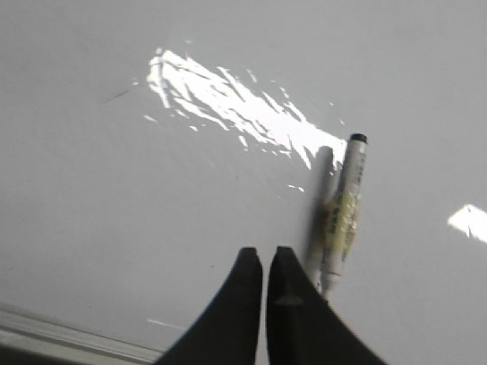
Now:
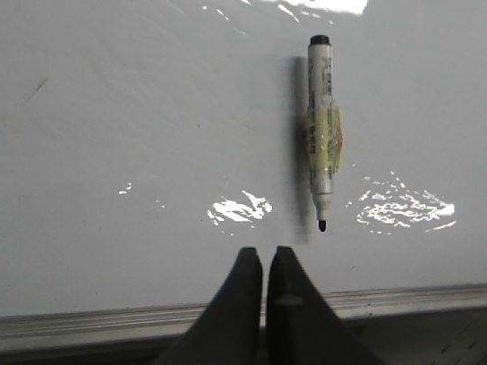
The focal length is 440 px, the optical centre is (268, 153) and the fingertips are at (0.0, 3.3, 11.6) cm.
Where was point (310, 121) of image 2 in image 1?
[335, 204]
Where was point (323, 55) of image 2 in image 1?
[360, 150]
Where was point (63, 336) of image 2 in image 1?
[40, 342]
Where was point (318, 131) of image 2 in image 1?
[341, 213]
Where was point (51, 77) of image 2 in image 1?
[130, 91]
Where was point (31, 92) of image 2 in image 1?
[110, 97]
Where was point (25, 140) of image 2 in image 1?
[87, 133]
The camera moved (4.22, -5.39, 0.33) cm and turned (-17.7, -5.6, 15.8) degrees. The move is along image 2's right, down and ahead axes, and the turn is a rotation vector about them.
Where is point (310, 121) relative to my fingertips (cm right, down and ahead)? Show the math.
Same point in image 1: (335, 204)
Lens distortion: small
Corrected for the turn = (335, 204) rotated by (17.7, 5.6, -15.8) degrees = (374, 41)
Parallax in y = 41 - 121 = -80 px
Pixels from centre = 41 - 153 = -112 px
Depth = (focal length * move down - pixels from centre * move ahead) / parallax = (440 * (-5.39) - (-112) * 0.33) / (-80) = (-2371.6 - (-36.96)) / (-80) = -2334.64 / (-80) = 29.2 cm
Right of the camera = (x - centre x) * depth / focal length = (310 - 268) * 29.2 / 440 = 2.8 cm
Down from the camera = (y - centre y) * depth / focal length = (121 - 153) * 29.2 / 440 = -2.1 cm
Offset = (right, down, depth) - fingertips = (2.8, -2.1, 29.2) - (0.0, 3.3, 11.6) = (2.8, -5.4, 17.6) cm
Would the fingertips close on that exact spot? no
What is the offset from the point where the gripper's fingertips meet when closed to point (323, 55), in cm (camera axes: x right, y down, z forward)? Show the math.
Same point in image 1: (360, 150)
Lens distortion: small
Corrected for the turn = (360, 150) rotated by (17.7, 5.6, -15.8) degrees = (388, -25)
Parallax in y = -25 - 55 = -80 px
Pixels from centre = -25 - 153 = -178 px
Depth = (focal length * move down - pixels from centre * move ahead) / parallax = (440 * (-5.39) - (-178) * 0.33) / (-80) = (-2371.6 - (-58.74)) / (-80) = -2312.86 / (-80) = 28.9 cm
Right of the camera = (x - centre x) * depth / focal length = (323 - 268) * 28.9 / 440 = 3.6 cm
Down from the camera = (y - centre y) * depth / focal length = (55 - 153) * 28.9 / 440 = -6.4 cm
Offset = (right, down, depth) - fingertips = (3.6, -6.4, 28.9) - (0.0, 3.3, 11.6) = (3.6, -9.7, 17.3) cm
Would the fingertips close on that exact spot? no
